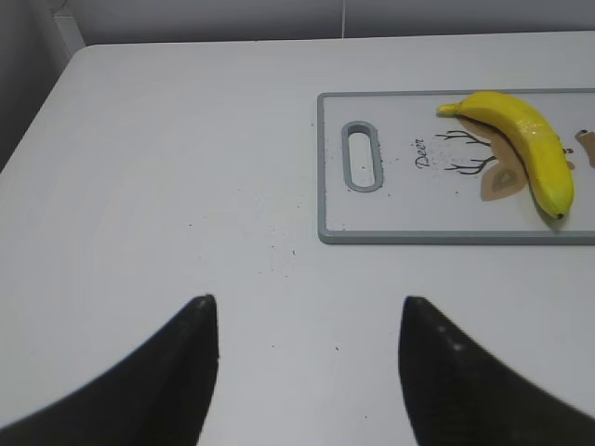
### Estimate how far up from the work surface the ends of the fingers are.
23.3 cm

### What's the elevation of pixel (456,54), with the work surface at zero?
0.0 cm

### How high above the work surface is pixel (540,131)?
3.8 cm

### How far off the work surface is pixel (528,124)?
3.7 cm

